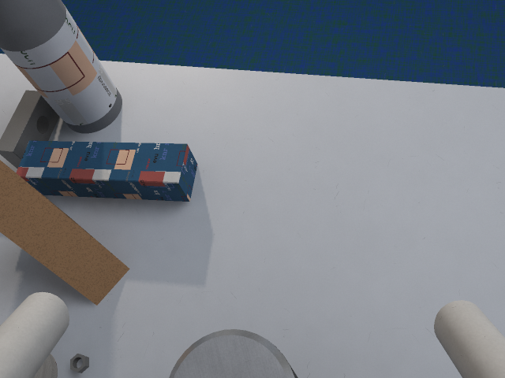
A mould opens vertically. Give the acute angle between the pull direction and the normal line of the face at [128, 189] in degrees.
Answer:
90
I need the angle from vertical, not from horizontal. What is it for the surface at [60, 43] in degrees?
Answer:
0
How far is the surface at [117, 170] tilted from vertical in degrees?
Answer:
90
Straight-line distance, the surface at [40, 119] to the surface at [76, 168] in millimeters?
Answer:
109
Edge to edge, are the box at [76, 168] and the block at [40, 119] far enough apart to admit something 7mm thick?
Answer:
yes
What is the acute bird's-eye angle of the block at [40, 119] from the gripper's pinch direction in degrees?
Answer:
79
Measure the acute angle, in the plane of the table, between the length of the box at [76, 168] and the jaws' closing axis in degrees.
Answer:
6
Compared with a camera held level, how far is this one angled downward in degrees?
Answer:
61
